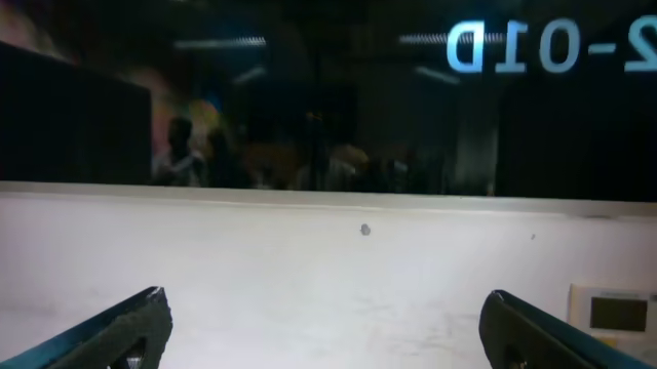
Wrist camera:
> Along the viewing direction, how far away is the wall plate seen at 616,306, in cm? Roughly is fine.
That's 56cm.
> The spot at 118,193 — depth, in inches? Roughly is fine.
The spot at 118,193 sits about 26in away.
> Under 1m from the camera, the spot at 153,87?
Yes.
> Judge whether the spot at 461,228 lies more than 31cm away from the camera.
Yes.
